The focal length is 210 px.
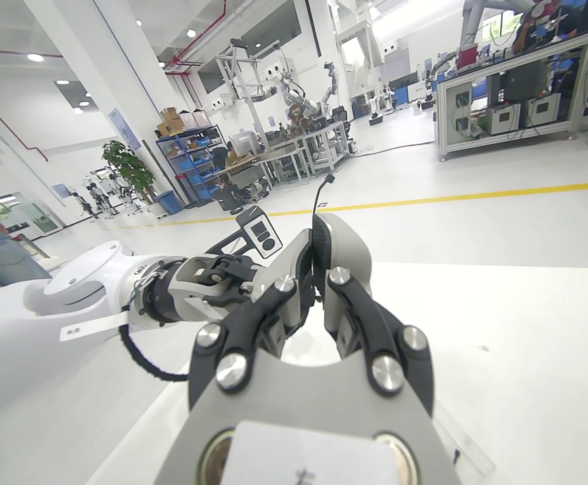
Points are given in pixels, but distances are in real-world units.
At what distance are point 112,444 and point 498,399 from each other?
176.1 cm

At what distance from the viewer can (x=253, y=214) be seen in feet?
0.858

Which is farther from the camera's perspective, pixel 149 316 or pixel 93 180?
pixel 93 180

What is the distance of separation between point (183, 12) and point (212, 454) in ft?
22.977

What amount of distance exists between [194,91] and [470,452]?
26.457ft

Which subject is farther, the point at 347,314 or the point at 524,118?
the point at 524,118

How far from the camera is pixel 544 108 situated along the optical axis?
2.137m

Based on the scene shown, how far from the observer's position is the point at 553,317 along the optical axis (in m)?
0.303

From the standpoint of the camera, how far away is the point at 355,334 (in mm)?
75

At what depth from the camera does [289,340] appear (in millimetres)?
402

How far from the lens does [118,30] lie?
372.1cm

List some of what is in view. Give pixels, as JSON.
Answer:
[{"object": "zip tie", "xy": [316, 204]}]

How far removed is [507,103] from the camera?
2.333 meters

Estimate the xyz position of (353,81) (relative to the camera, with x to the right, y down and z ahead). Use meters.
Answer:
(1.129, -3.872, 5.448)

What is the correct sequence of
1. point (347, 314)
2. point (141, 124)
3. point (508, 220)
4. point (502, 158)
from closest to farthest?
point (347, 314), point (508, 220), point (502, 158), point (141, 124)

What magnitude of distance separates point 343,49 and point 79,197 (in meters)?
7.699

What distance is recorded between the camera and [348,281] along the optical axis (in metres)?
0.086

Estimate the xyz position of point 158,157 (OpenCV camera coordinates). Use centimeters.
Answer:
(-319.8, -145.3, 426.6)
